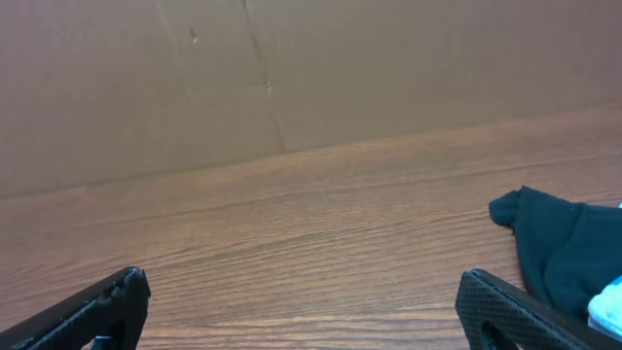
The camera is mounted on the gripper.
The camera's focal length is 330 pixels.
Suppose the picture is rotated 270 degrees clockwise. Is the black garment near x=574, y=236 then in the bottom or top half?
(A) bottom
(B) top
B
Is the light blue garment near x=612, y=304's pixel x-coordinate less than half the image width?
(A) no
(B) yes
A
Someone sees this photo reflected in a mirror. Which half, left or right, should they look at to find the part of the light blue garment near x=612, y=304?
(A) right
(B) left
B
